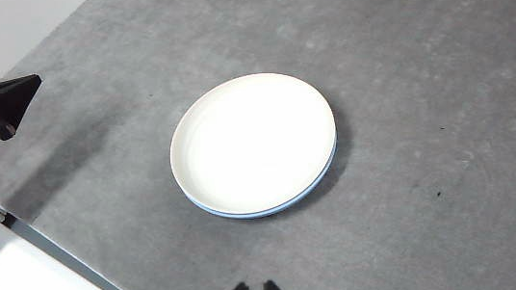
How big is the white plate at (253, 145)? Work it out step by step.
Physical size ~ 19.9 cm
Edge pixels: (178, 183), (329, 107)
Size in pixels = sqrt((329 - 178)**2 + (183 - 107)**2) = 169 px
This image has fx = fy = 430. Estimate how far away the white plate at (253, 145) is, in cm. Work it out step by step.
Distance = focal length * physical size / size in pixels = 430 * 19.9 / 169 = 50.6 cm
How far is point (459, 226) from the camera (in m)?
0.42
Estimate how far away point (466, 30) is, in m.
0.56
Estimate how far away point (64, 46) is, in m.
0.79
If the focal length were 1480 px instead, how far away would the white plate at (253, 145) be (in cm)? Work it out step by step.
Distance = focal length * physical size / size in pixels = 1480 * 19.9 / 169 = 174.3 cm
